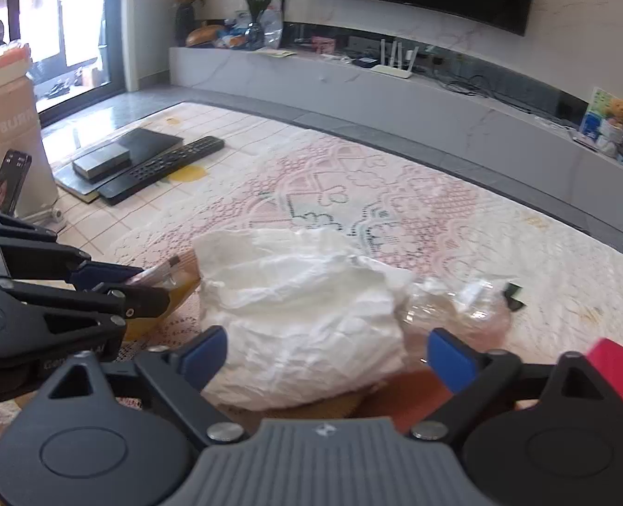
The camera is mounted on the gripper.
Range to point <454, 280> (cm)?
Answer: 35.2 cm
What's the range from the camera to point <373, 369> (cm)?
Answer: 18.4 cm
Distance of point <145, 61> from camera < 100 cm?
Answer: No
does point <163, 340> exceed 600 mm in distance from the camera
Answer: No
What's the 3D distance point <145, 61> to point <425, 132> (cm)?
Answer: 213.3 cm
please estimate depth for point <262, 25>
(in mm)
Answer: 1861 mm
